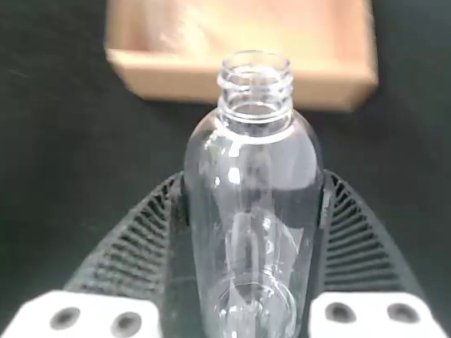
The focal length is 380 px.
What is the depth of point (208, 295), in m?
0.131
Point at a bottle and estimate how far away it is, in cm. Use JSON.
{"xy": [252, 173], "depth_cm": 11.1}
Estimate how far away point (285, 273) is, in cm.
12.5
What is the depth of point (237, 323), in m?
0.129
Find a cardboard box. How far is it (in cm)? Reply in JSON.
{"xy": [337, 82], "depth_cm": 24.6}
